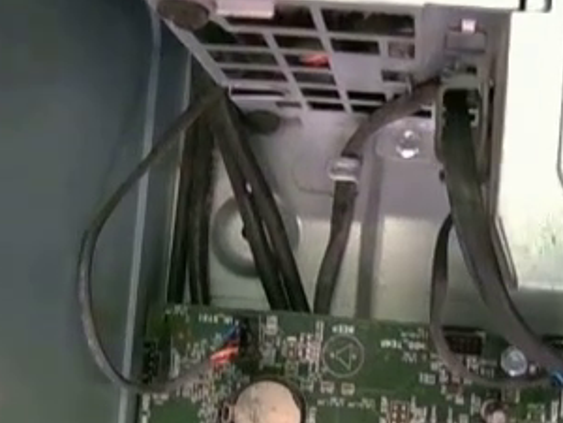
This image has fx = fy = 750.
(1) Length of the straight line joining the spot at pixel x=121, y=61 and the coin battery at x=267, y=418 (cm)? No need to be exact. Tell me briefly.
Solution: Looks like 11 centimeters.
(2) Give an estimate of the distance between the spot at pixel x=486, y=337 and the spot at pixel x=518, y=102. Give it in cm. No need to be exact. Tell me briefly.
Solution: Approximately 9 centimeters.
